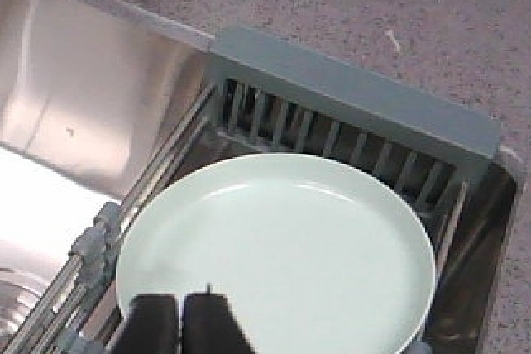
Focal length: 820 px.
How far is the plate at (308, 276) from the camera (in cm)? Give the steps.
Physical size ≈ 17.5 cm
Edges: (156, 197), (416, 332)
Apparent size = sqrt((416 - 156)^2 + (332 - 197)^2) = 293 px
Distance = focal length * physical size / apparent size = 820 * 17.5 / 293 = 49.0 cm
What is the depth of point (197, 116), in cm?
55.8
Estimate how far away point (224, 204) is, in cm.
52.9
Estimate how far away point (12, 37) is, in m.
0.636
